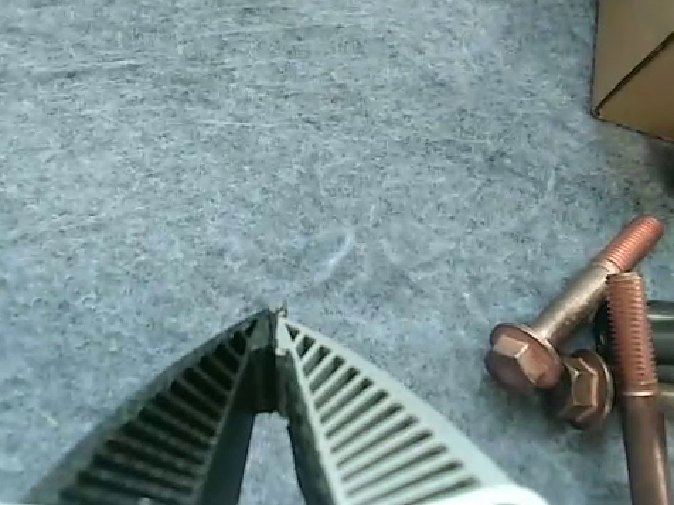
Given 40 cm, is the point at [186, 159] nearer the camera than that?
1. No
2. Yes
2
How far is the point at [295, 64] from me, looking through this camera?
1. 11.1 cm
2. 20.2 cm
2
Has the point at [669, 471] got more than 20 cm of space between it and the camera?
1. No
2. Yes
1
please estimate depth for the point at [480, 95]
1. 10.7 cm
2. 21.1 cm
2
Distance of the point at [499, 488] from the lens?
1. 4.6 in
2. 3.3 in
2
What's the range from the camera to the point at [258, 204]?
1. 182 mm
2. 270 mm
1
